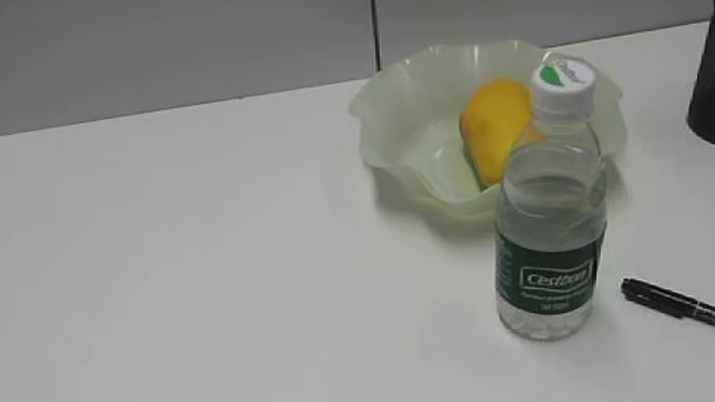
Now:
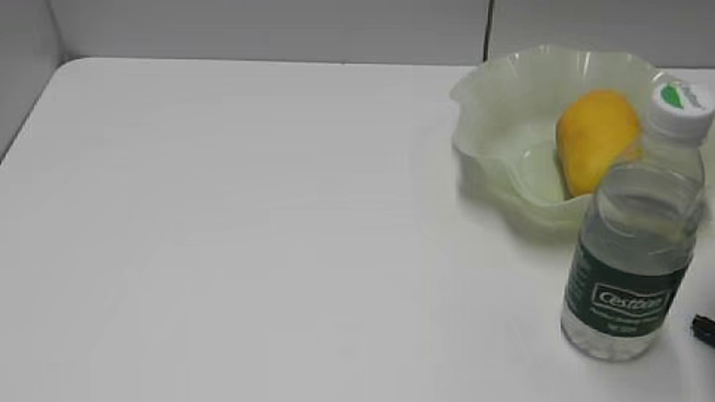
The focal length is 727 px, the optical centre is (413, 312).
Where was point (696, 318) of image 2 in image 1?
[624, 281]
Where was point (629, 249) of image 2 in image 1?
[544, 229]
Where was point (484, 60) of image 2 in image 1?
[377, 69]
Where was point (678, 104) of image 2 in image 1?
[558, 83]
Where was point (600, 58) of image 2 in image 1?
[488, 50]
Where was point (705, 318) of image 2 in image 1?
[632, 280]
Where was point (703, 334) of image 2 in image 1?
[634, 296]
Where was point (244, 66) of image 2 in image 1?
[139, 119]
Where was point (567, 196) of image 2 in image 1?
[481, 188]
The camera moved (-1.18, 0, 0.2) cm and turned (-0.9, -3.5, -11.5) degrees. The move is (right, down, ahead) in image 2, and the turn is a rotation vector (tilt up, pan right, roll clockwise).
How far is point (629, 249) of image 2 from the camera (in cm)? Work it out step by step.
Same point in image 1: (544, 229)
Lens distortion: small
With the camera's turn undone = (544, 229) rotated by (0.9, 3.5, 11.5) degrees = (606, 249)
Shift in x = 606 − 629 = -23 px
Pixels from centre = 606 − 413 = 193 px
Depth = (focal length × move right − pixels from centre × move ahead) ÷ shift = (727 × (-1.18) − 193 × 0.2) ÷ (-23) = (-857.86 − 38.6) ÷ (-23) = -896.46 ÷ (-23) = 39.0 cm
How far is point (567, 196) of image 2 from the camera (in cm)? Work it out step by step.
Same point in image 1: (481, 188)
Lens distortion: small
With the camera's turn undone = (481, 188) rotated by (0.9, 3.5, 11.5) degrees = (551, 196)
Shift in x = 551 − 567 = -16 px
Pixels from centre = 551 − 413 = 138 px
Depth = (focal length × move right − pixels from centre × move ahead) ÷ shift = (727 × (-1.18) − 138 × 0.2) ÷ (-16) = (-857.86 − 27.6) ÷ (-16) = -885.46 ÷ (-16) = 55.3 cm
